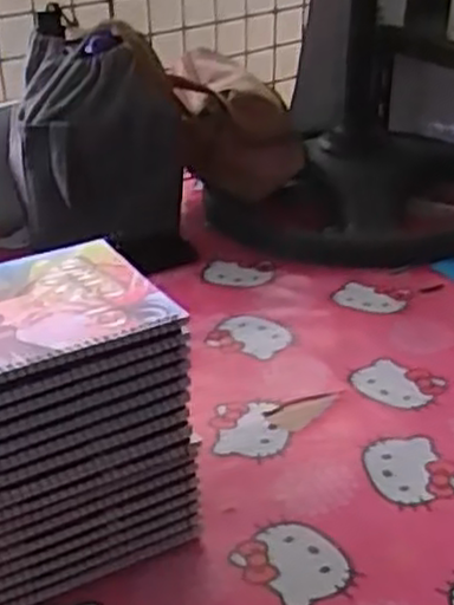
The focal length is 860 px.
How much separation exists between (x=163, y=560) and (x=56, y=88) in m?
0.616

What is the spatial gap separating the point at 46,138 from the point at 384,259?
413 millimetres

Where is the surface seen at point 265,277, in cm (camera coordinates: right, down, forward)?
(4.4, -2.9, 100.8)

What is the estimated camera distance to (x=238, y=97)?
1087 mm

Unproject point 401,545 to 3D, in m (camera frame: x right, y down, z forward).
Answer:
(0.127, 0.178, 0.636)

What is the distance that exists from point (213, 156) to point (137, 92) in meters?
0.131

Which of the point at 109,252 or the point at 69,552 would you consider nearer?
the point at 69,552

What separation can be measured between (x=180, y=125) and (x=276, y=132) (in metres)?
0.127

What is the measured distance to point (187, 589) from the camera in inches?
23.62

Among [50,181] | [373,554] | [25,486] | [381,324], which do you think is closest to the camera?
[25,486]

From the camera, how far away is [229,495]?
2.228ft

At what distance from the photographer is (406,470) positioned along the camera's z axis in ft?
2.306

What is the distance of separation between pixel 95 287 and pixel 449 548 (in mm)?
317

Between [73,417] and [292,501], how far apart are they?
213mm

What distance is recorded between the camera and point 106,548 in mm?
602

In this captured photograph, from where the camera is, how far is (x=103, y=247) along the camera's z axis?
2.155ft

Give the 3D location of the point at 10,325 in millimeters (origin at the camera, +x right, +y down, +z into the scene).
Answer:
(-143, 15, 563)

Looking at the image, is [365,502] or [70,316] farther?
[365,502]

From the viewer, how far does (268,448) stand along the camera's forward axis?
734 millimetres

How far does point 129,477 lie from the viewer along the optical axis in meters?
0.585

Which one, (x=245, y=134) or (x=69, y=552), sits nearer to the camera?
(x=69, y=552)

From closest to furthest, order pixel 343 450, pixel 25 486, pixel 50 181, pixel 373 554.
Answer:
pixel 25 486 → pixel 373 554 → pixel 343 450 → pixel 50 181

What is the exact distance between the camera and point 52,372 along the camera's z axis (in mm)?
526
